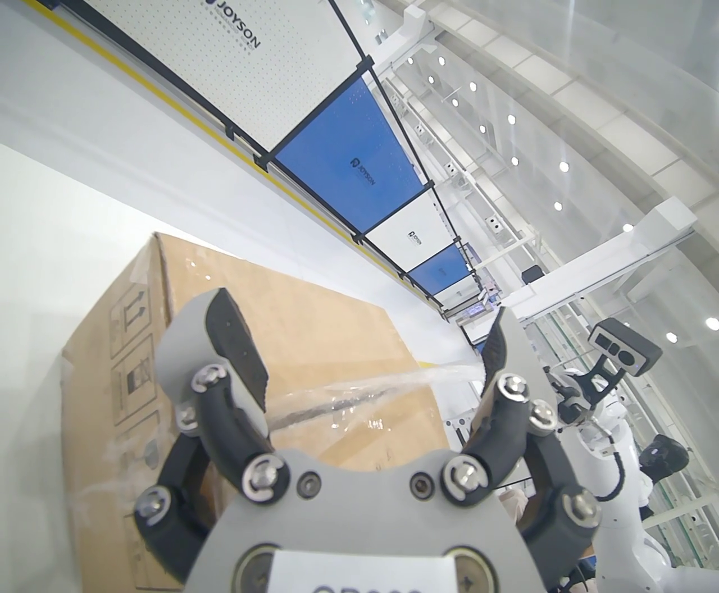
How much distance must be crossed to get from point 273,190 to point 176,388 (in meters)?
2.435

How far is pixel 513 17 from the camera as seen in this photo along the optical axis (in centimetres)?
436.7

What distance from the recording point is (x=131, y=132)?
4.056ft

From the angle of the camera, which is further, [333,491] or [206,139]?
[206,139]

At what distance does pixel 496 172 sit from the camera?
21.003 ft

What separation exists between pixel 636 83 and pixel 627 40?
62.2cm

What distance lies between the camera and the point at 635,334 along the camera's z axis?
0.298 meters

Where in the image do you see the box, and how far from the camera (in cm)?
(315,347), 21.0 cm

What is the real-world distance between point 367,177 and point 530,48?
4.885m

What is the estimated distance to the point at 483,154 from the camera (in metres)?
6.487

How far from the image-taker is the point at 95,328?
0.166 meters

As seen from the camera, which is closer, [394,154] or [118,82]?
[118,82]

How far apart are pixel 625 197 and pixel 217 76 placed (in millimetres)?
6135

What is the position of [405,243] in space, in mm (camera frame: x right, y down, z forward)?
(535, -732, 3721)

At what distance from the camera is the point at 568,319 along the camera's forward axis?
617.8 cm

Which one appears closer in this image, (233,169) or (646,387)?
(233,169)

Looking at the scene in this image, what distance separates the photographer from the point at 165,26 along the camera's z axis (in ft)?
4.551

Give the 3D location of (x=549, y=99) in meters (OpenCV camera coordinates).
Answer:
(3.236, -3.511, 4.506)
